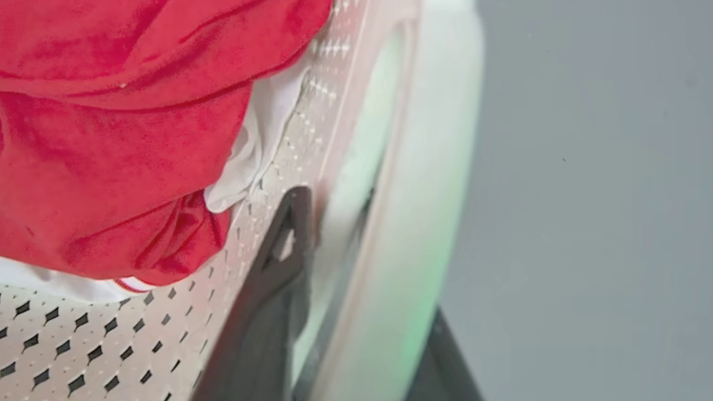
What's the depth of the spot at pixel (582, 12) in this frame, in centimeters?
41.7
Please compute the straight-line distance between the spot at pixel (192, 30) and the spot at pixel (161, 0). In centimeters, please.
1.8
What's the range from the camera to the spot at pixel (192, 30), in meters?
0.148
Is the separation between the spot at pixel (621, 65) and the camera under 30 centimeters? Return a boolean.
False
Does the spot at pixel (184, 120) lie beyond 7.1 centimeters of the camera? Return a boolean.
True
